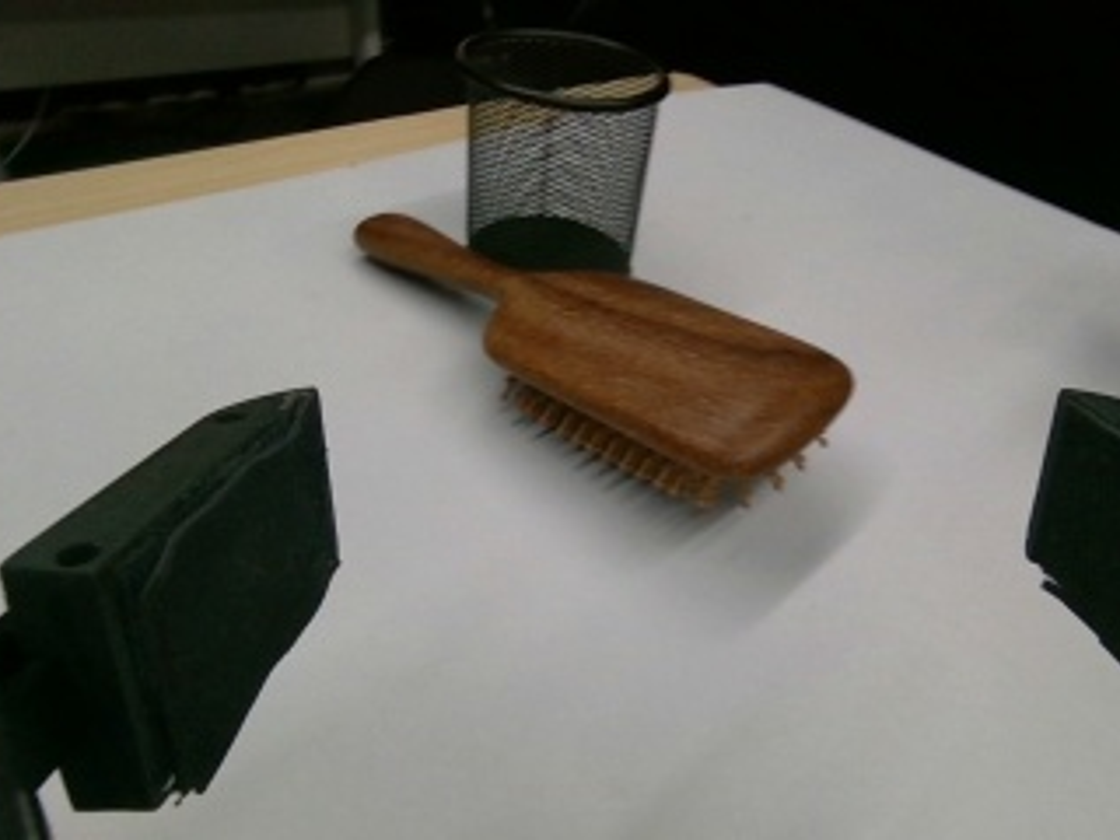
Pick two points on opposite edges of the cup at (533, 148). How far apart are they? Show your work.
Physical size ≈ 7.5 cm
Edge pixels: (470, 146), (649, 153)
Size in the image = √((649 - 470)² + (153 - 146)²) = 179 px
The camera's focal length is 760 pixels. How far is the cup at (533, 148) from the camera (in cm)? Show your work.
Distance = focal length × physical size / size in the image = 760 × 7.5 / 179 = 31.8 cm
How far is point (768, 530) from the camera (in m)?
0.272
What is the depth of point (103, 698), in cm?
6.1
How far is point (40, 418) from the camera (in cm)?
26.1
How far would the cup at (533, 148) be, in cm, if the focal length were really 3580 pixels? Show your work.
Distance = focal length × physical size / size in the image = 3580 × 7.5 / 179 = 150.0 cm
